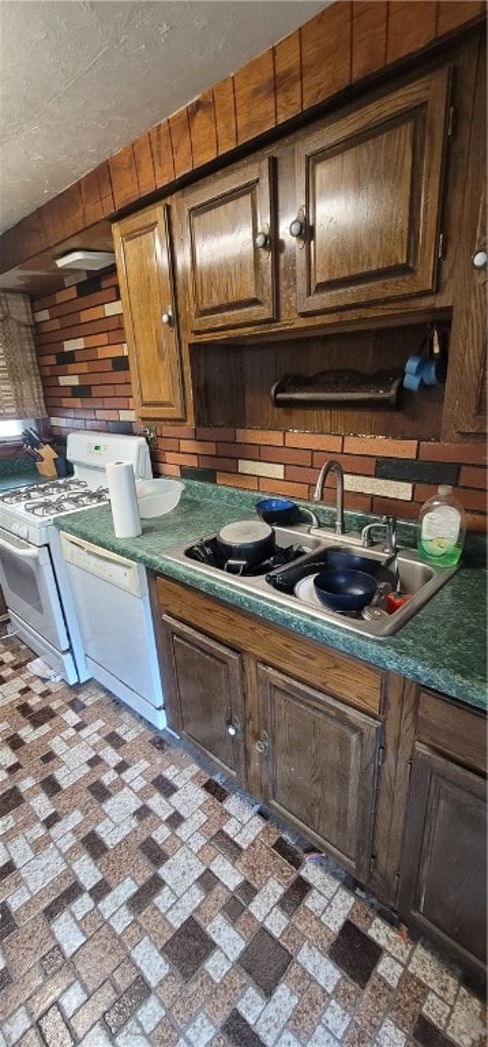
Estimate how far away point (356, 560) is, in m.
1.336
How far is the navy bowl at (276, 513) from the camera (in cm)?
158.5
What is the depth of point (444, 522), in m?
1.165
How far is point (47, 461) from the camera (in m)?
2.697
